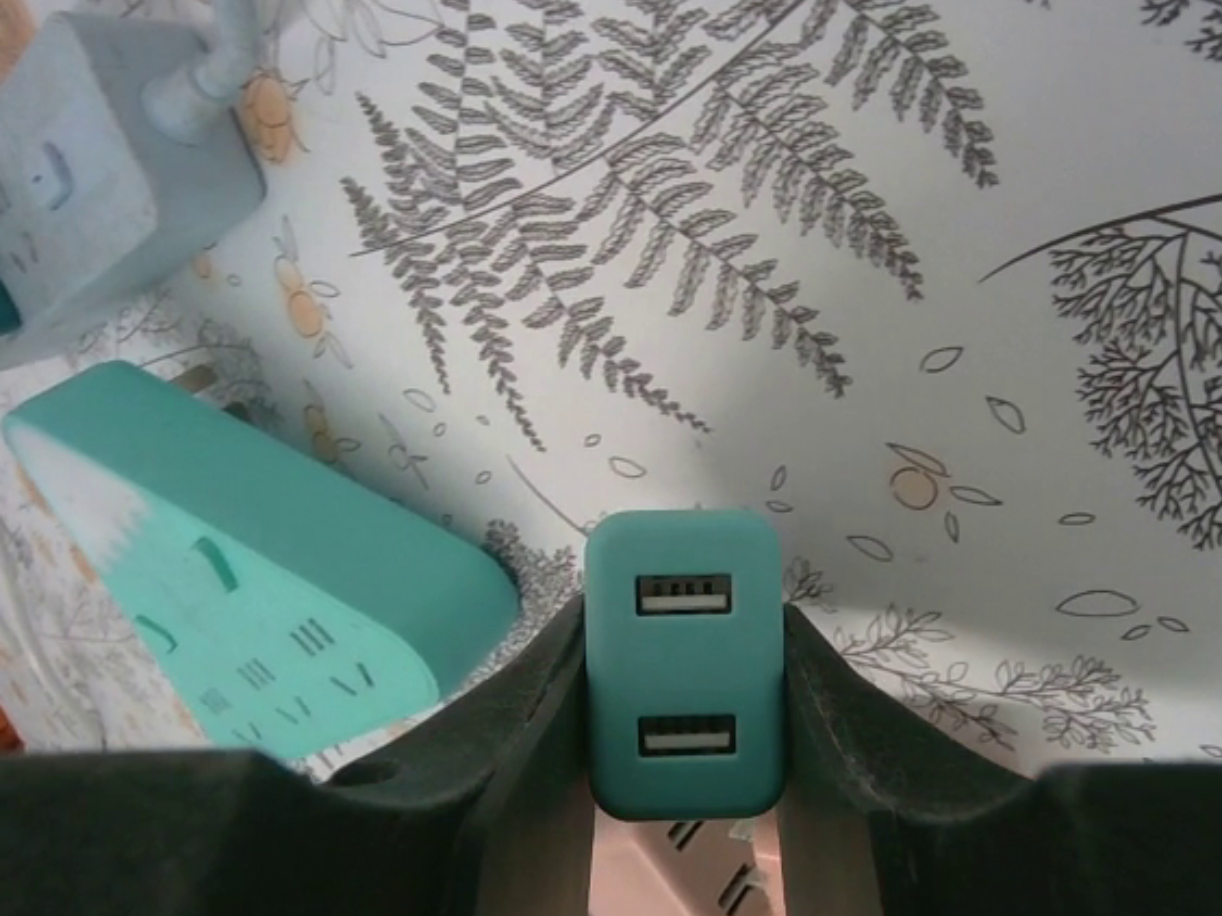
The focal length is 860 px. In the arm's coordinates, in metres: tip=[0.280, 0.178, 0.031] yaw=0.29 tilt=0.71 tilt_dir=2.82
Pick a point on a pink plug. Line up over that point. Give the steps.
Pink plug: pixel (673, 901)
Going straight down, the gripper lands at: (747, 573)
Offset right in the image ≈ 0.001 m
Offset up in the image ≈ -0.068 m
Image right, in the arm's axes = (cos(yaw), sin(yaw)) = (cos(0.29), sin(0.29)) = (0.958, 0.286)
Image up, in the arm's axes = (-sin(yaw), cos(yaw)) = (-0.286, 0.958)
Move = offset right · image right + offset up · image up = 0.001 · (0.958, 0.286) + (-0.068) · (-0.286, 0.958) = (0.020, -0.065) m
Goal = tip + move = (0.280, 0.178) + (0.020, -0.065) = (0.300, 0.113) m
Distance to move = √(0.020² + (-0.065)²) = 0.068 m
Lined up before the move (within 0.02 m)? 0.068 ≥ 0.02, so no
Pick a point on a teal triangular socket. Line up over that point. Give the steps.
Teal triangular socket: pixel (239, 591)
Going straight down, the gripper lands at: (747, 573)
Offset right in the image ≈ -0.115 m
Offset up in the image ≈ -0.025 m
Image right, in the arm's axes = (cos(yaw), sin(yaw)) = (cos(0.29), sin(0.29)) = (0.958, 0.286)
Image up, in the arm's axes = (-sin(yaw), cos(yaw)) = (-0.286, 0.958)
Move = offset right · image right + offset up · image up = -0.115 · (0.958, 0.286) + (-0.025) · (-0.286, 0.958) = (-0.103, -0.057) m
Goal = tip + move = (0.280, 0.178) + (-0.103, -0.057) = (0.177, 0.121) m
Distance to move = √((-0.103)² + (-0.057)²) = 0.118 m
Lined up before the move (within 0.02 m)? 0.118 ≥ 0.02, so no
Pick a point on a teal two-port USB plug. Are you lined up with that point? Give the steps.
Teal two-port USB plug: pixel (684, 656)
Going straight down, the gripper lands at: (747, 573)
Offset right in the image ≈ 0.017 m (measured in the arm's xy plane; from this camera angle, the point appears left of the landing spot)
Offset up in the image ≈ 0.014 m (measured in the arm's xy plane; from this camera angle, the point appears below the landing spot)
Image right, in the arm's axes = (cos(yaw), sin(yaw)) = (cos(0.29), sin(0.29)) = (0.958, 0.286)
Image up, in the arm's axes = (-sin(yaw), cos(yaw)) = (-0.286, 0.958)
Move = offset right · image right + offset up · image up = 0.017 · (0.958, 0.286) + 0.014 · (-0.286, 0.958) = (0.012, 0.018) m
Goal = tip + move = (0.280, 0.178) + (0.012, 0.018) = (0.292, 0.196) m
Distance to move = √(0.012² + 0.018²) = 0.022 m
Lined up (within 0.02 m)? 0.022 ≥ 0.02, so no
